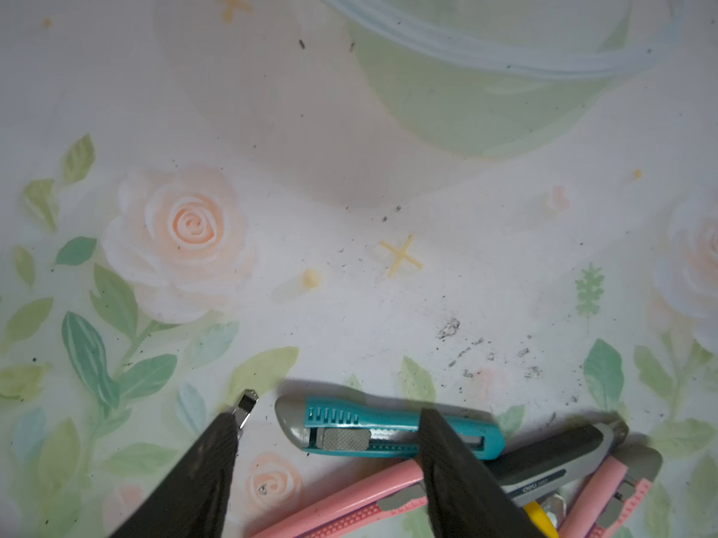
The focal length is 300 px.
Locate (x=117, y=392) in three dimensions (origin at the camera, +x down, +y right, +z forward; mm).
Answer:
(76, -158, 186)

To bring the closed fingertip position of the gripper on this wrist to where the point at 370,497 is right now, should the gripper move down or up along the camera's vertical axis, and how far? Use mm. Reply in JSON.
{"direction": "down", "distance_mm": 85}

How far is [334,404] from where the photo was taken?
198 millimetres

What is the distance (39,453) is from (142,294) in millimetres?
120

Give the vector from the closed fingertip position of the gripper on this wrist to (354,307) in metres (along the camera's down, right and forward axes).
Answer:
(-0.024, 0.005, 0.109)

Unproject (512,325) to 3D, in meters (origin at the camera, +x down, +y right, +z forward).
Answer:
(0.037, 0.106, 0.224)

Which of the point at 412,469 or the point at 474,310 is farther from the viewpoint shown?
the point at 474,310

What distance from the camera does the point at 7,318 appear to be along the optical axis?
17.2 centimetres

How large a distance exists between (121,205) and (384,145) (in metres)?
0.173

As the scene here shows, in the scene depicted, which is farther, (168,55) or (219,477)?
(168,55)

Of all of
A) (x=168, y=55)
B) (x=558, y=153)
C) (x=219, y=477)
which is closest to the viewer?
(x=219, y=477)

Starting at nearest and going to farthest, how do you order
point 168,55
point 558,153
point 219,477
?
point 219,477 < point 168,55 < point 558,153

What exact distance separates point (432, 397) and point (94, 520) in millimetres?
240

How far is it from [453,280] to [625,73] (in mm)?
178

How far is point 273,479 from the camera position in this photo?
0.677 feet

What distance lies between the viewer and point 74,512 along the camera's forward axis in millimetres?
187

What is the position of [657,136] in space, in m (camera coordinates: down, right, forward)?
(-0.087, 0.207, 0.229)

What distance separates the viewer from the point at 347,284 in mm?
204

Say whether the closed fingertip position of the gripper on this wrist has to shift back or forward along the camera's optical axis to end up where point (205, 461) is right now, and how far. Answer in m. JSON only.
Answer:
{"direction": "back", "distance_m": 0.025}

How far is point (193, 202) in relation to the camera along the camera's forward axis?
0.184 meters

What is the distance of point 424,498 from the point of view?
7.81 inches

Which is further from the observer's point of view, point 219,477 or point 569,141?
point 569,141

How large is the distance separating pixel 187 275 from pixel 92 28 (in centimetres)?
15.3

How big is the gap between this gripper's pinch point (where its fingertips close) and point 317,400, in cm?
10.7

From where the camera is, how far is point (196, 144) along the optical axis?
7.16 inches

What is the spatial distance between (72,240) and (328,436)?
200 mm

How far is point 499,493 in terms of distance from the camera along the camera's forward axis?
2.70 inches
